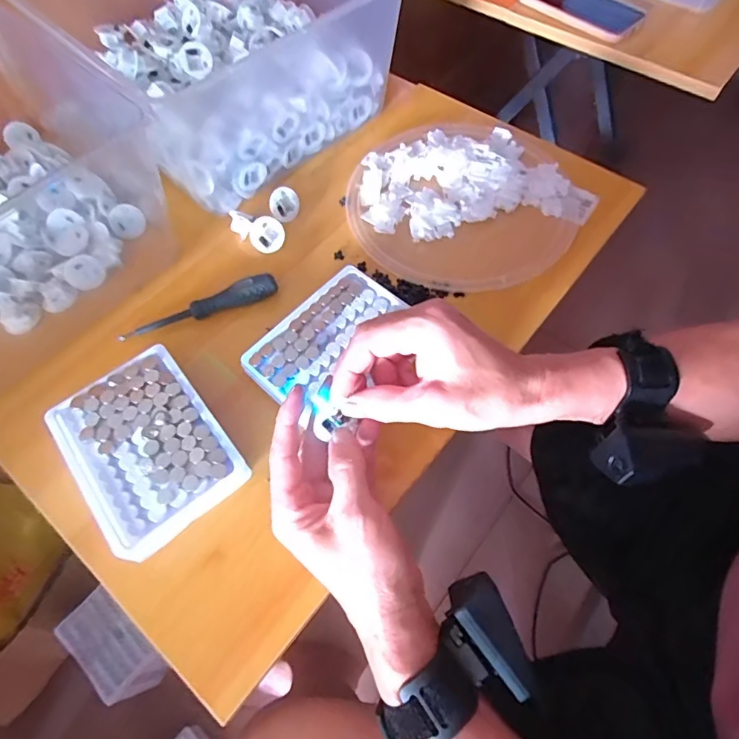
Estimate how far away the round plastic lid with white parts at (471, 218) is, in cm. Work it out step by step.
Edges: (345, 202), (598, 202)
Physical size: about 26.2 cm
Size in pixels = 598 - 345 = 253 px
Focal length: about 490 px
Depth = focal length * physical size / size in pixels = 490 * 26.2 / 253 = 50.7 cm
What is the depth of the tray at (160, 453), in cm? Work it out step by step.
Edges: (93, 383), (188, 526)
Physical size: about 12.6 cm
Size in pixels = sqrt((188 - 93)^2 + (526 - 383)^2) = 172 px
Depth = focal length * physical size / size in pixels = 490 * 12.6 / 172 = 35.9 cm
